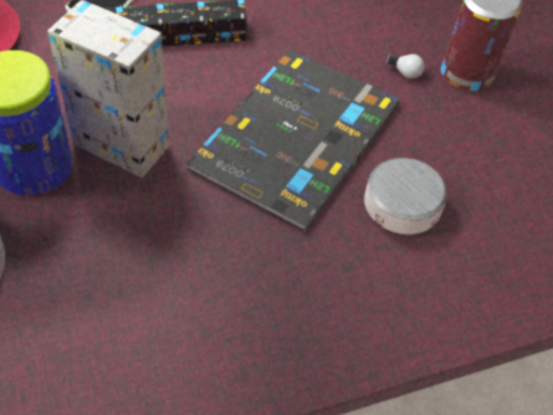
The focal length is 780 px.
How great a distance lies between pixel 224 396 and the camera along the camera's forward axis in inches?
28.79

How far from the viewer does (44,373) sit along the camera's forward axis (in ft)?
2.40

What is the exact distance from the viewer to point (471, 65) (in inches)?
37.63

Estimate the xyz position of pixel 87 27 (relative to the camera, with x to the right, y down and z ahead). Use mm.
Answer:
(-189, -180, 771)

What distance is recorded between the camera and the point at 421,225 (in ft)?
2.76

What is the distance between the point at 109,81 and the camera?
77.5cm

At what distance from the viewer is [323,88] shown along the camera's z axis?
0.97 metres

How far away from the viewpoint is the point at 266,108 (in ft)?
3.09

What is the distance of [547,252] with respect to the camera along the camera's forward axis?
854 millimetres

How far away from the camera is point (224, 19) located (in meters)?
0.99
